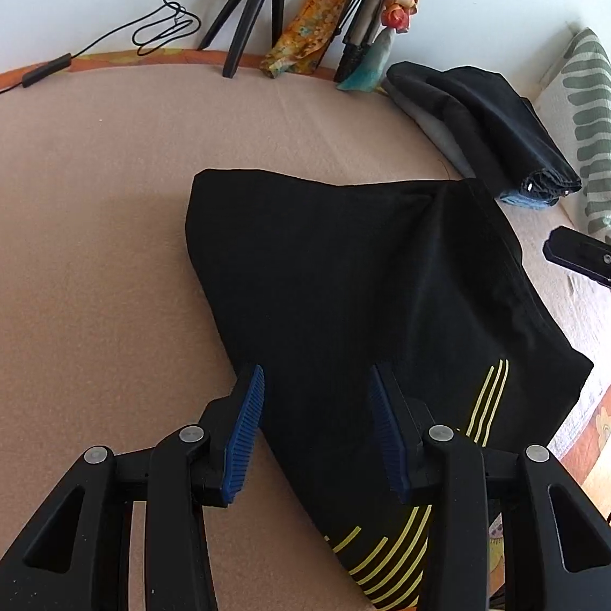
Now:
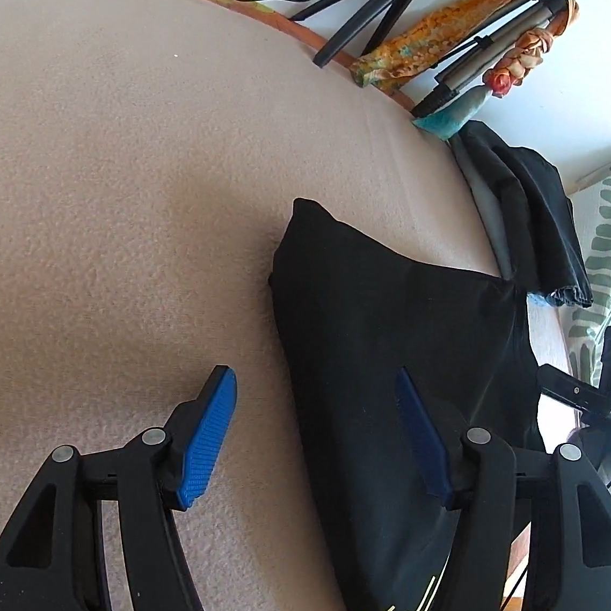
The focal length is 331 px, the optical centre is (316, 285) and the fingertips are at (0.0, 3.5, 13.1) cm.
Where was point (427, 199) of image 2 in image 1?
[358, 145]
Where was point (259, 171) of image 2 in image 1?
[177, 174]
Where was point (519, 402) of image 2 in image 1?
[490, 290]
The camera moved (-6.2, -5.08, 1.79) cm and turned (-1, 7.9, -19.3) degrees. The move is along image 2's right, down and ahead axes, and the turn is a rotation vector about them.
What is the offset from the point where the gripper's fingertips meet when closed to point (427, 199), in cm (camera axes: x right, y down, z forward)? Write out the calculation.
Same point in image 1: (358, 145)
Lens distortion: small
With the camera's turn undone = (358, 145) rotated by (1, -7.9, 19.3) degrees = (357, 155)
Shift in x = 357 - 427 = -70 px
Pixels from centre = 357 - 316 = 41 px
Depth = (focal length · move right - pixels from centre · move ahead) / shift = (331 · (-6.2) - 41 · 1.79) / (-70) = (-2052.2 - 73.39) / (-70) = -2125.59 / (-70) = 30.4 cm
Right of the camera ≈ 10.7 cm
Down from the camera ≈ -8.4 cm
From the fingertips = (right, down, depth) - fingertips = (10.7, -8.4, 30.4) - (0.0, 3.5, 13.1) = (10.7, -11.9, 17.3) cm
Would closing now pinch that exact spot? no
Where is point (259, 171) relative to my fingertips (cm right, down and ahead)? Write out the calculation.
Same point in image 1: (177, 174)
Lens distortion: too large to triangulate
Depth by eye ≈ 17.8 cm
Right of the camera ≈ -3.3 cm
Down from the camera ≈ -6.5 cm
From the fingertips = (right, down, depth) - fingertips = (-3.3, -6.5, 17.8) - (0.0, 3.5, 13.1) = (-3.3, -10.0, 4.7) cm
Would closing now pinch that exact spot? no
